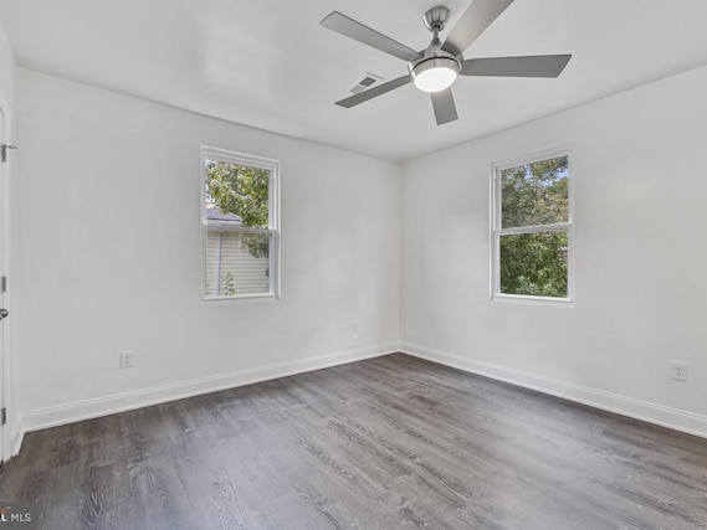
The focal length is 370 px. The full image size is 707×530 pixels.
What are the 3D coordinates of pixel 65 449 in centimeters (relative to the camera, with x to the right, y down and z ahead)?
(-183, 117, 229)

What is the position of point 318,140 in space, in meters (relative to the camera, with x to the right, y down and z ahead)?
(-0.39, -1.38, 4.05)

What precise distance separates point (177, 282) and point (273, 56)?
1996 millimetres

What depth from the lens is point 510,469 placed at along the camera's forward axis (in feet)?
7.03

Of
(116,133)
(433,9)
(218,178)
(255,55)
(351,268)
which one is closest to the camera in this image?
(433,9)

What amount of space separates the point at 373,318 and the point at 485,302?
4.61 ft

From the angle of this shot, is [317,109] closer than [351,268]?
Yes

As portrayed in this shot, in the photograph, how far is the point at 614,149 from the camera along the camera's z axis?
300 centimetres

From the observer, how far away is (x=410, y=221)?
4813 millimetres

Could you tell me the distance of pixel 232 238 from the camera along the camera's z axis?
3.57m

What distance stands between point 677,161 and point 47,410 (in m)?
4.91

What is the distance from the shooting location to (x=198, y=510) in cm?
176

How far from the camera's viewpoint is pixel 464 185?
413cm

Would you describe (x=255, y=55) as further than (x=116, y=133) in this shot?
No

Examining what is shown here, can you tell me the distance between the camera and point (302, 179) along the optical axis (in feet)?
13.2

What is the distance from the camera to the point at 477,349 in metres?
4.00

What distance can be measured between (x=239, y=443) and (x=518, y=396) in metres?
2.41

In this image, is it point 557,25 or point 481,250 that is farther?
point 481,250

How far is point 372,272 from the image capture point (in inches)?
184

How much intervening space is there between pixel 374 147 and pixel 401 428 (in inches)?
119

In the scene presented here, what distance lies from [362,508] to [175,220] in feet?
8.62

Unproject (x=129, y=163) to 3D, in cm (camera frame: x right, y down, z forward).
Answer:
(-182, -83, 294)

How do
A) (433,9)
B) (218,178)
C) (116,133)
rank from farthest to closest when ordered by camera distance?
(218,178) > (116,133) > (433,9)
